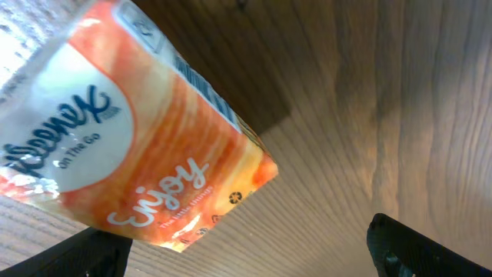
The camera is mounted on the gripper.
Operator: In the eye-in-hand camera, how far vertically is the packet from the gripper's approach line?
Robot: 4 centimeters up
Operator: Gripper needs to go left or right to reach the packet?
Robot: left
